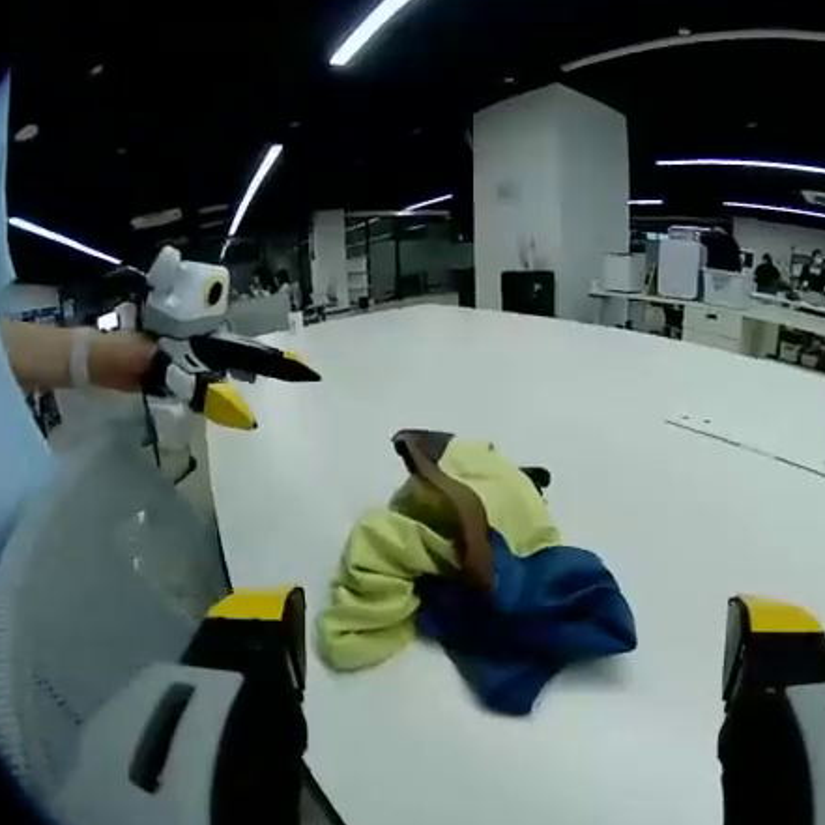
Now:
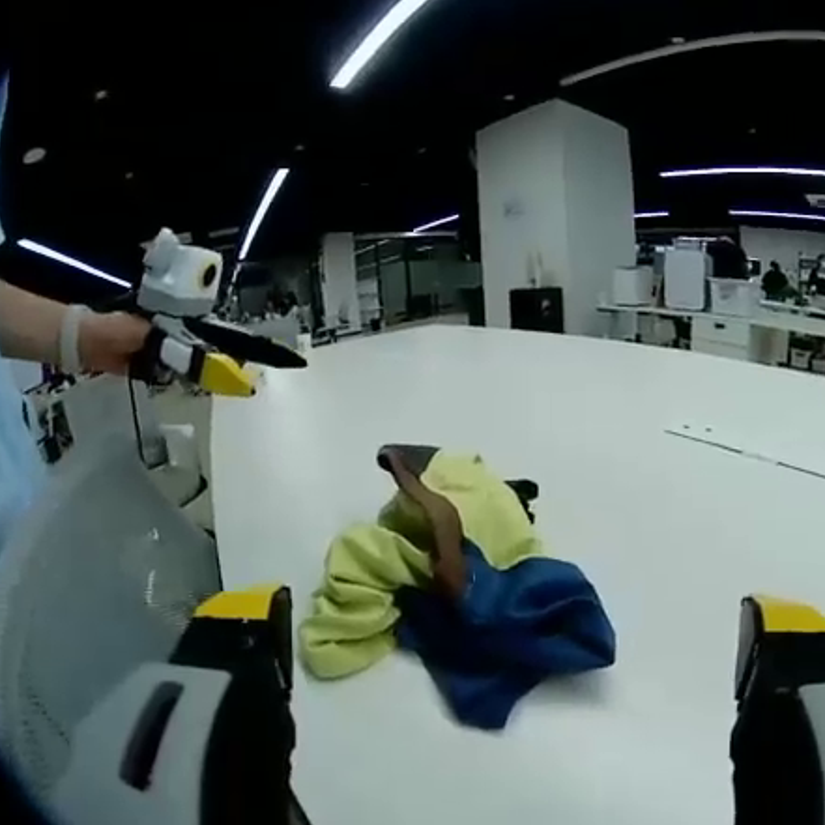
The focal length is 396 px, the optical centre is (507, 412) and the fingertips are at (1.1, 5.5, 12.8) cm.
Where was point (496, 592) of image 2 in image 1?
[522, 580]
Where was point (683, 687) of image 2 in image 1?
[696, 670]
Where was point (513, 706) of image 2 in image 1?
[538, 692]
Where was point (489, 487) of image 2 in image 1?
[506, 475]
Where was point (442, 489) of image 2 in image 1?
[462, 477]
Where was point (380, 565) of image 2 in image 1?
[402, 554]
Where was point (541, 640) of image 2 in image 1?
[566, 627]
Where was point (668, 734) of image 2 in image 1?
[685, 714]
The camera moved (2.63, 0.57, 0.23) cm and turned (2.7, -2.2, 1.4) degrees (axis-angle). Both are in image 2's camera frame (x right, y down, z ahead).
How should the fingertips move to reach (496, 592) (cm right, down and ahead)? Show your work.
Same point in image 1: (522, 580)
Lens distortion: small
Corrected for the turn = (522, 580) rotated by (-2.7, 2.2, -1.4) degrees = (542, 602)
Disparity in x = 542 - 496 = 46 px
Pixels from centre = 542 - 507 = 35 px
Depth = (focal length × move right - pixels from centre × move ahead) / disparity = (396 × 2.63 - 35 × 0.23) / 46 = (1041.48 - 8.05) / 46 = 1033.43 / 46 = 22.5 cm
Right of the camera ≈ -0.7 cm
Down from the camera ≈ 11.0 cm
Offset = (right, down, depth) - fingertips = (-0.7, 11.0, 22.5) - (1.1, 5.5, 12.8) = (-1.8, 5.5, 9.7) cm
Between the fingers? no
